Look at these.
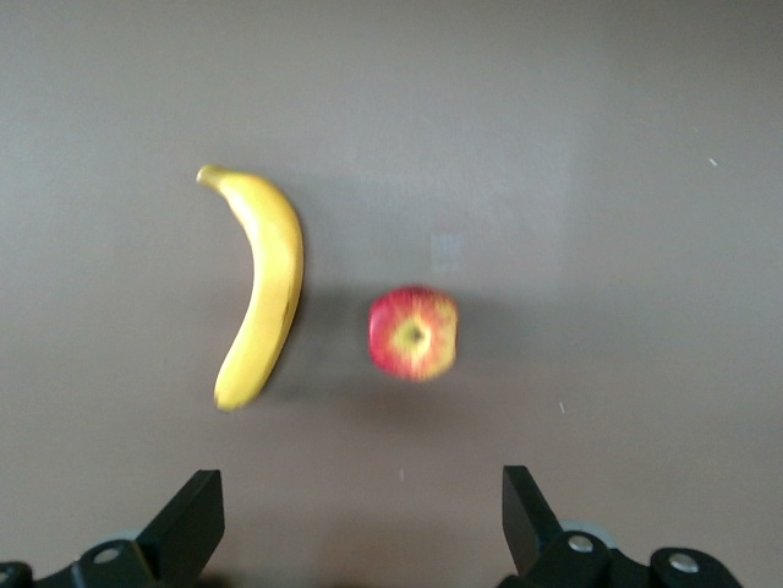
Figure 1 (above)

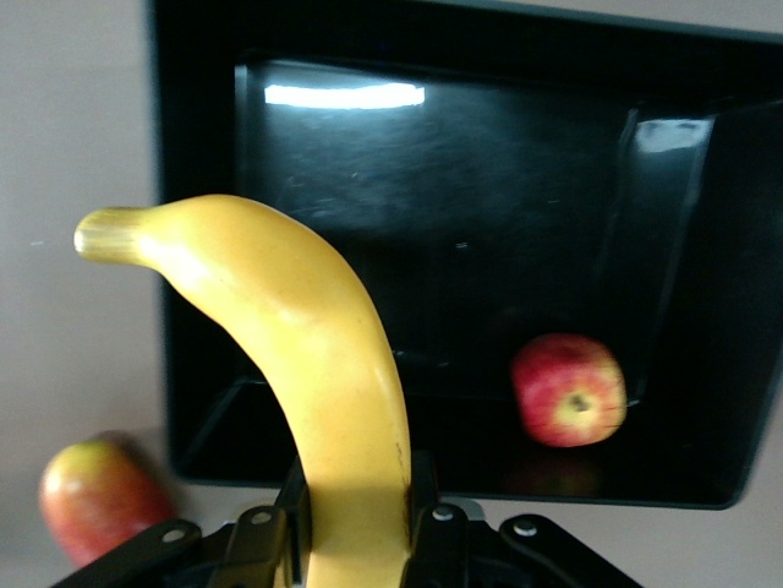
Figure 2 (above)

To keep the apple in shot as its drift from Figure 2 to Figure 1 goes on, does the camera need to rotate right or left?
left
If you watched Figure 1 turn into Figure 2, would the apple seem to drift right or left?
right
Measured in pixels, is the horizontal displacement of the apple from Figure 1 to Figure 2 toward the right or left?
right
